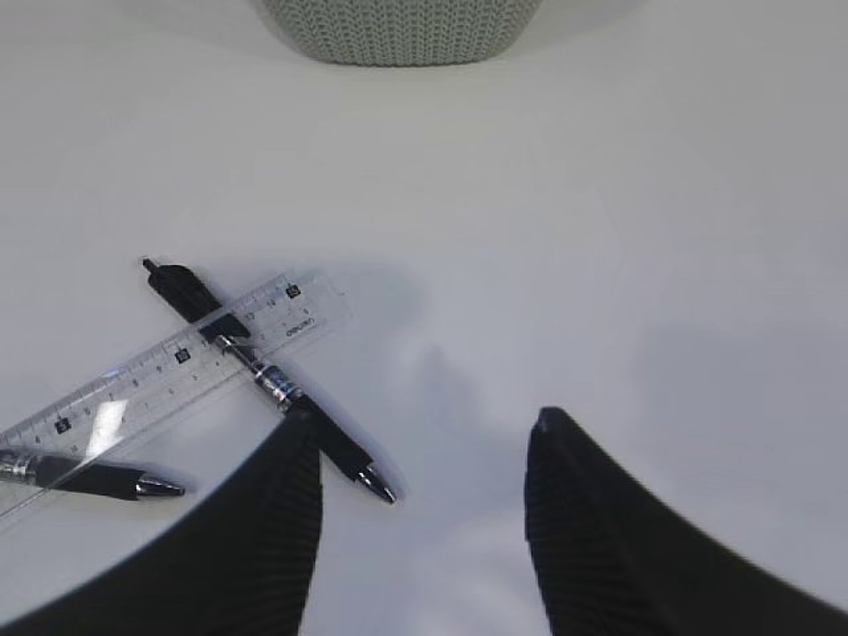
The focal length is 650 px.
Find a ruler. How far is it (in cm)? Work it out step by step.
Pixel: (115, 411)
Opposite edges: (156, 346), (189, 404)
Span in pixels = sqrt((189 - 156)**2 + (404 - 346)**2) = 67 px
Actual span ~ 2.8 cm
Distance from the camera = focal length * actual span / span in pixels = 650 * 2.8 / 67 = 27.2 cm
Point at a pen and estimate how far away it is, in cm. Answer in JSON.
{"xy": [21, 467], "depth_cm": 24.4}
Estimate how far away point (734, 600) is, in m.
0.064
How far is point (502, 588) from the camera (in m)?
0.238
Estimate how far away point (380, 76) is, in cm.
32.6
